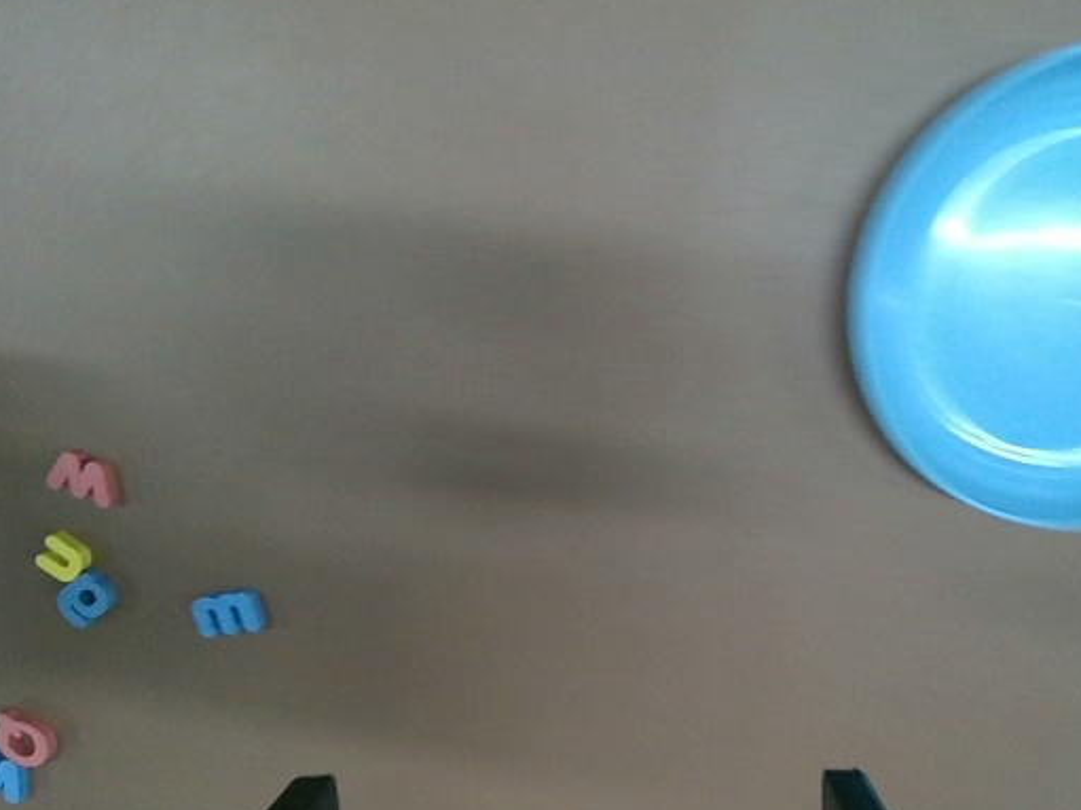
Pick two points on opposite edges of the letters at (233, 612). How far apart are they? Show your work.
True span ≈ 4.3 cm
Opposite edges: (192, 617), (266, 609)
Apparent span = sqrt((266 - 192)^2 + (617 - 609)^2) = 74 px
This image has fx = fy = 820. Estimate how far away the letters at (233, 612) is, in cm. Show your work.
Distance = focal length * true span / apparent span = 820 * 4.3 / 74 = 47.6 cm
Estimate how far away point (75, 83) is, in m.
0.38
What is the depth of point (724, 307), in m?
0.38
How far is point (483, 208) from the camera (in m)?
0.37
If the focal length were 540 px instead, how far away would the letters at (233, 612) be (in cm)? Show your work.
Distance = focal length * true span / apparent span = 540 * 4.3 / 74 = 31.4 cm
